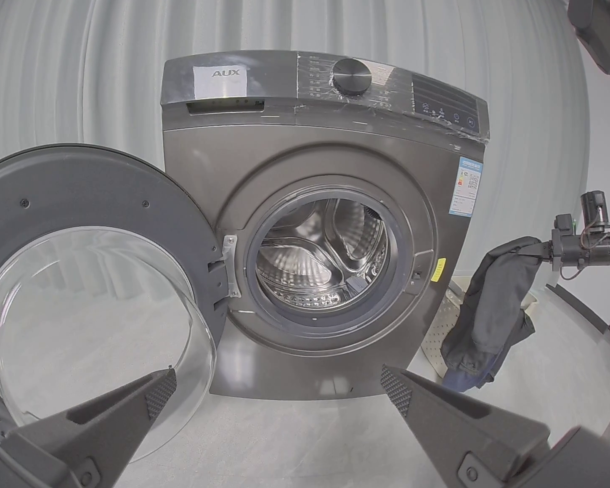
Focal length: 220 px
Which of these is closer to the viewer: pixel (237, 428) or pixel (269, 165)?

pixel (269, 165)

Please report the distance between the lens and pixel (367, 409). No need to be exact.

The depth is 57 centimeters.

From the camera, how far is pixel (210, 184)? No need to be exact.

33 centimeters or so.

